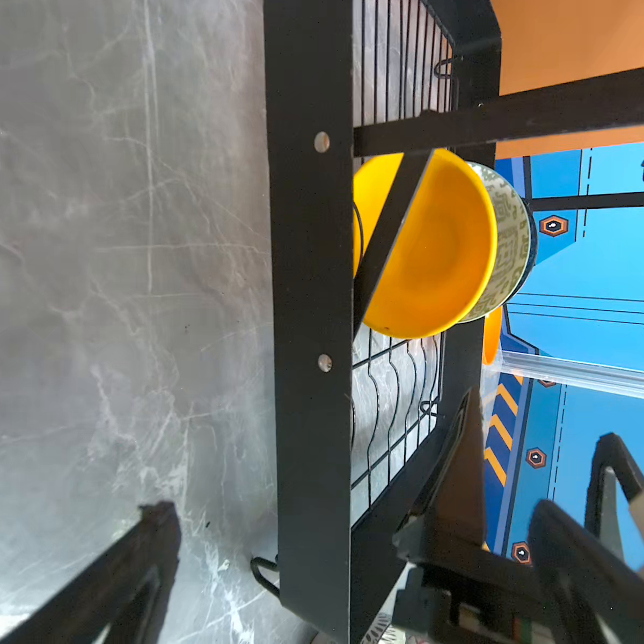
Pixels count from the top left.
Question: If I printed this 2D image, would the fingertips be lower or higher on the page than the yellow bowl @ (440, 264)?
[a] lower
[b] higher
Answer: [a] lower

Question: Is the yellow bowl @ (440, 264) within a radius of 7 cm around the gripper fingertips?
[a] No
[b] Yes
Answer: [a] No

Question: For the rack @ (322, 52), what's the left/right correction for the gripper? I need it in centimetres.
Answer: 1.3 cm to the left

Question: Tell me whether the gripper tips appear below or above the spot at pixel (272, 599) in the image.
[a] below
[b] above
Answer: [b] above

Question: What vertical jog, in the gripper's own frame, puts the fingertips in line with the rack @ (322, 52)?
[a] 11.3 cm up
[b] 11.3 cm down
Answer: [a] 11.3 cm up

